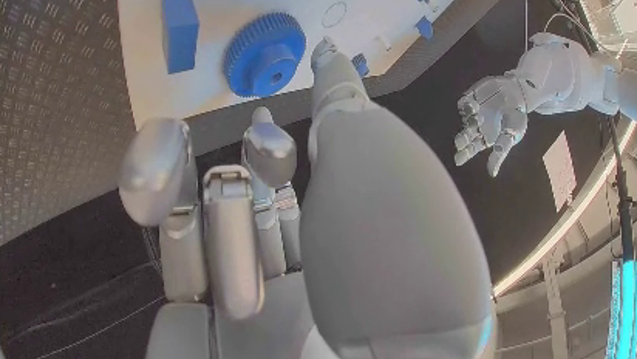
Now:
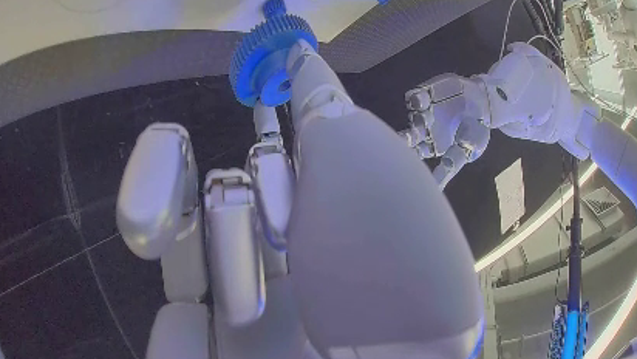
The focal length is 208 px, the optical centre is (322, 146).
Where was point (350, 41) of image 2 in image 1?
[399, 67]
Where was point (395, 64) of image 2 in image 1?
[431, 72]
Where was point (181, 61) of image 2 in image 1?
[285, 112]
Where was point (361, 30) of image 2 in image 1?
[407, 56]
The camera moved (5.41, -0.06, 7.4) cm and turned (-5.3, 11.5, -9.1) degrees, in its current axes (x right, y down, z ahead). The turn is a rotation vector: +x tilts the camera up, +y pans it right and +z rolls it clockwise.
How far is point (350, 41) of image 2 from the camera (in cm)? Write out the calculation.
In image 1: (399, 67)
Lens distortion: too large to triangulate
Depth by eye: about 37.5 cm
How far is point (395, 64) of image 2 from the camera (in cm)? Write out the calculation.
In image 1: (431, 72)
Lens distortion: too large to triangulate
Depth by eye: about 87.5 cm
